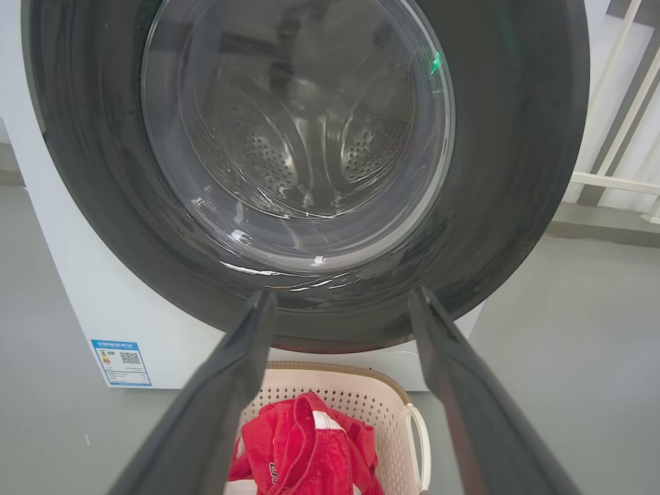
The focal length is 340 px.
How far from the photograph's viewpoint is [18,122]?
342 millimetres

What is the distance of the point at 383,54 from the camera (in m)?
0.34

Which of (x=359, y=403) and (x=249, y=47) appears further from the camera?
(x=359, y=403)

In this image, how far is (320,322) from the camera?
0.44 metres

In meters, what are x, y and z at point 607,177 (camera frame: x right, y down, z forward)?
(1.137, -0.293, 1.267)

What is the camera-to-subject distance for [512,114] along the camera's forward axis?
12.12 inches

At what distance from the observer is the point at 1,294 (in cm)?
70.2

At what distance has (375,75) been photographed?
1.166 feet

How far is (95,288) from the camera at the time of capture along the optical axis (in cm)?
45.3

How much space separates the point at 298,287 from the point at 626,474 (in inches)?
28.26

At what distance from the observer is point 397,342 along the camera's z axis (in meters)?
0.42

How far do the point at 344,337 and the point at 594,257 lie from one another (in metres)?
1.33

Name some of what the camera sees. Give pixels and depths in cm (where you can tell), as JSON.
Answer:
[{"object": "basket", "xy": [388, 405], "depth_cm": 50.1}, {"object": "door", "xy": [306, 158]}]

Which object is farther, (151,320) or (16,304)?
(16,304)

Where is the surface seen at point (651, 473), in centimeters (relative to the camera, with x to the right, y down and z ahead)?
(62.6, 44.1, 54.9)

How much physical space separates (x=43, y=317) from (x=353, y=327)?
0.64 meters

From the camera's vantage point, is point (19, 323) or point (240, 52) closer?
point (240, 52)

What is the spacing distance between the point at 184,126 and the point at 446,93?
0.29 meters
